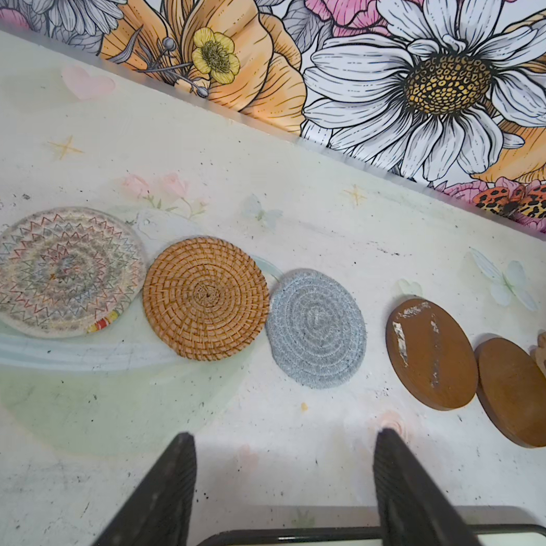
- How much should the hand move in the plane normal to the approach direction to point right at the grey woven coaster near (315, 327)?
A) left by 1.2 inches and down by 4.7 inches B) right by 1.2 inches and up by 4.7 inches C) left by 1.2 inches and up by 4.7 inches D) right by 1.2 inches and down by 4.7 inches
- D)
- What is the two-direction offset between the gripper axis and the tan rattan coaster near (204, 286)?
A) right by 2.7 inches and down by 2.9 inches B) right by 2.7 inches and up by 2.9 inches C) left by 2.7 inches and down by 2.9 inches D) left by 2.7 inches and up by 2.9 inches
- C)
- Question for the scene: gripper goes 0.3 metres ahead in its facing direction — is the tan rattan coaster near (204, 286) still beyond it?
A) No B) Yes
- A)
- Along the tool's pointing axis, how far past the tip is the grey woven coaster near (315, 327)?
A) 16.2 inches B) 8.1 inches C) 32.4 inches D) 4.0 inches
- B)
